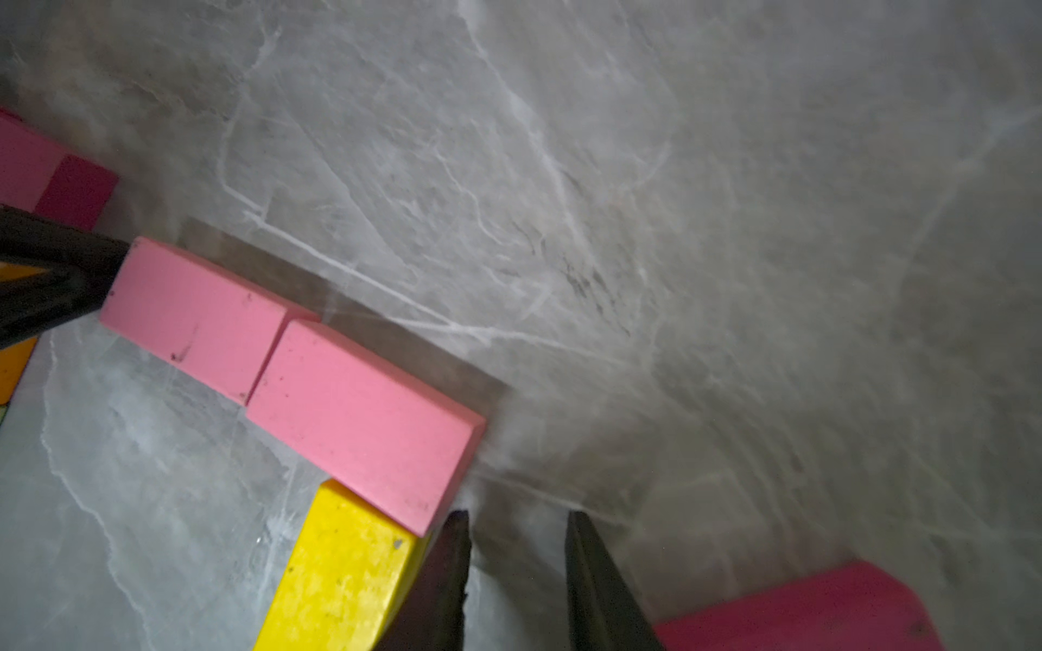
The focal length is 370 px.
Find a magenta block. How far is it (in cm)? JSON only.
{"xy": [385, 432], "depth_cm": 9.5}
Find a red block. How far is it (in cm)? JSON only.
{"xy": [848, 608], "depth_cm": 7.7}
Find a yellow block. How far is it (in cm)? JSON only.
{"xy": [356, 557], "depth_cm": 9.2}
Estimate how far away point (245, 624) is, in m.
0.109
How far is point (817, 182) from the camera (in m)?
0.101
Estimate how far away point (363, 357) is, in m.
0.101
